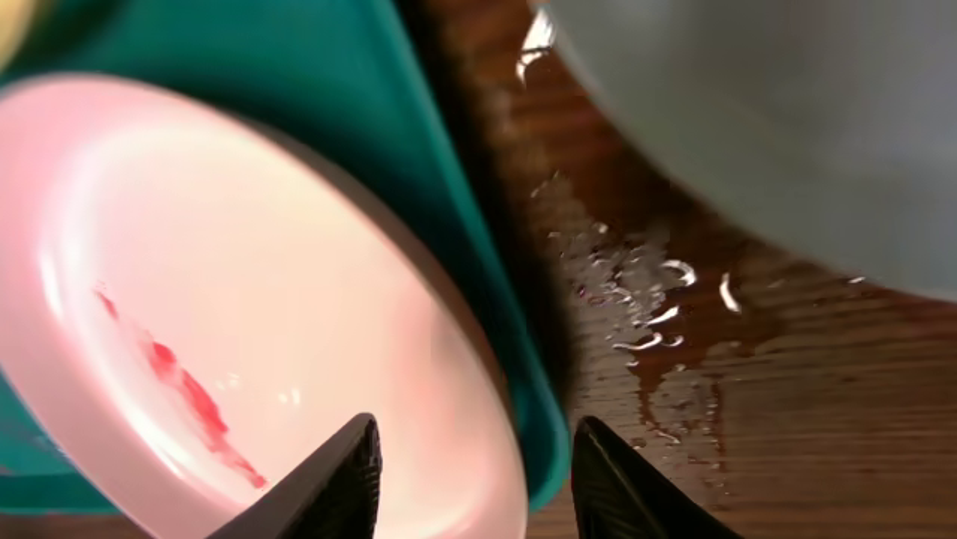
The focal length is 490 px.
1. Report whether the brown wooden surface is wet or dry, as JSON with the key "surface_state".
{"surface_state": "wet"}
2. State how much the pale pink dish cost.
The photo can't show what the pale pink dish cost.
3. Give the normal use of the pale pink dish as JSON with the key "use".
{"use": "holding or serving food"}
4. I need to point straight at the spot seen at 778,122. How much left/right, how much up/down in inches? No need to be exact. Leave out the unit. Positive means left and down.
(-2, -2)
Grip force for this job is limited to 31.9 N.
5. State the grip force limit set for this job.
31.9 N
